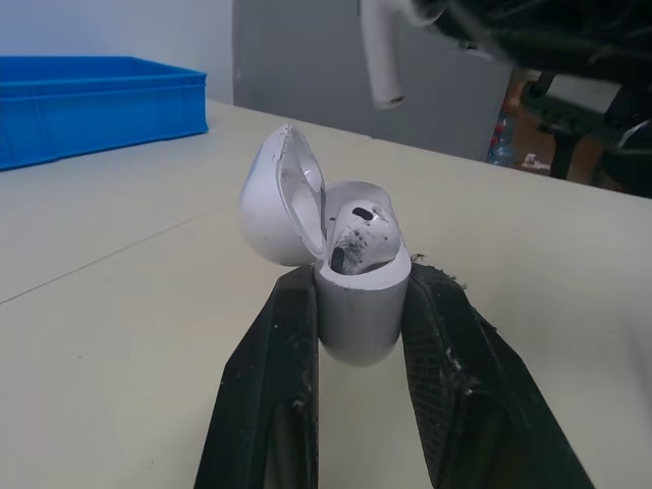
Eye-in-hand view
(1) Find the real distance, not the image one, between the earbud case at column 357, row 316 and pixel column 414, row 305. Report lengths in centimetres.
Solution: 1.1 cm.
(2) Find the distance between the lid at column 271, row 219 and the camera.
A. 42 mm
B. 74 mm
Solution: B
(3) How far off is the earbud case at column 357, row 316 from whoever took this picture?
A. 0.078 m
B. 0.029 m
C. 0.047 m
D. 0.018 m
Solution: A
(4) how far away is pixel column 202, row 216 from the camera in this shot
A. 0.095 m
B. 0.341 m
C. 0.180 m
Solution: B
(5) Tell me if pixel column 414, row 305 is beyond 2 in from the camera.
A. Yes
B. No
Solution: A
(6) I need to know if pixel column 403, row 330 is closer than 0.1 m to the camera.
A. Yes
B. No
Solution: A
